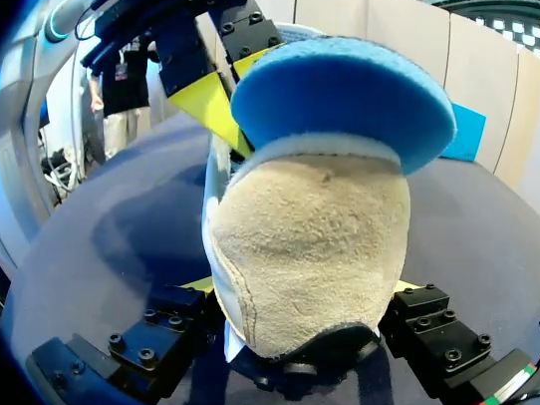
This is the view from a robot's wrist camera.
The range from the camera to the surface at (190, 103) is 0.065 m.
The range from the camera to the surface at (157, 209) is 0.223 m.
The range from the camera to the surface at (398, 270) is 0.058 m.
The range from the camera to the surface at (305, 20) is 1.139 m.
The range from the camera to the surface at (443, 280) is 0.125 m.
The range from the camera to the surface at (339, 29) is 1.209 m.
